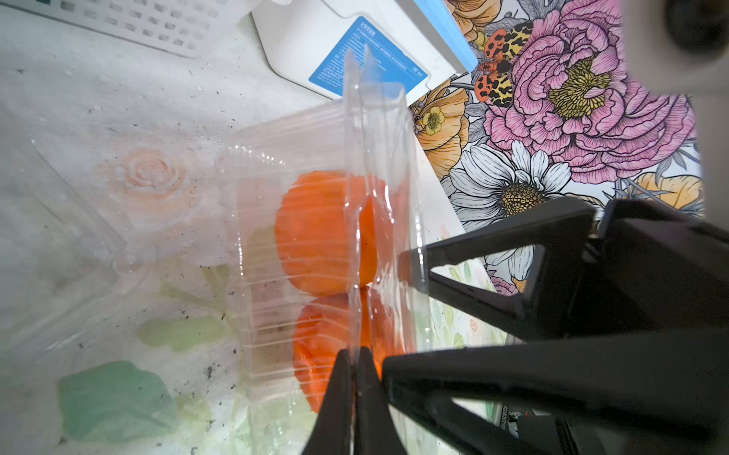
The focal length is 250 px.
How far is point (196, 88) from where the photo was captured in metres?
0.226

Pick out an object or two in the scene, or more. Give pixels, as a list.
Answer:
- clamshell (287, 134)

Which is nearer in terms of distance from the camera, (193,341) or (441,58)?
(193,341)

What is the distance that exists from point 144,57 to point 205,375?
229 millimetres

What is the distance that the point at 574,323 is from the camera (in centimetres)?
11.8

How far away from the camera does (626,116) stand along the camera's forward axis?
46.5 centimetres

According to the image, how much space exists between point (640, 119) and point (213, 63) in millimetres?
680

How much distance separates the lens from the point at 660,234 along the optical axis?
0.086 metres

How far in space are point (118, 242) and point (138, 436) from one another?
9.5cm

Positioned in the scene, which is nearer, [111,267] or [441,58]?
[111,267]

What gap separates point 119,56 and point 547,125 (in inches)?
26.50

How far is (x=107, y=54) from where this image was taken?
0.185 m

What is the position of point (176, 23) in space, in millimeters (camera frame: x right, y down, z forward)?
(-139, -142, 197)

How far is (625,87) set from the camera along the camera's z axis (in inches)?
18.13

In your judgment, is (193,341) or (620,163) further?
(620,163)

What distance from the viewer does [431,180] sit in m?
0.574

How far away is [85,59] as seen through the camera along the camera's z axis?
0.173 meters

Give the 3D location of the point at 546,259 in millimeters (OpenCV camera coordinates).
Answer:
(83, 16, 111)
